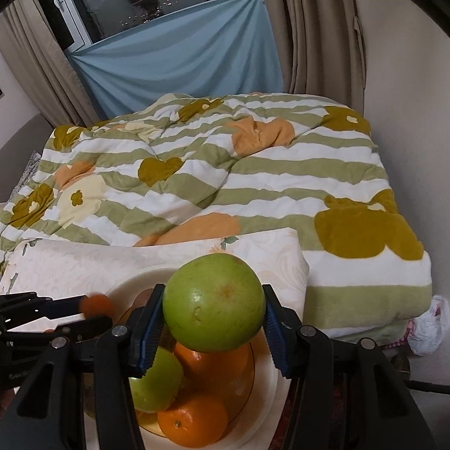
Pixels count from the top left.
* **width of the large green apple at column 214, row 299:** 0.05 m
* **the large green apple at column 214, row 299 vs the blue cloth nearer:** the large green apple
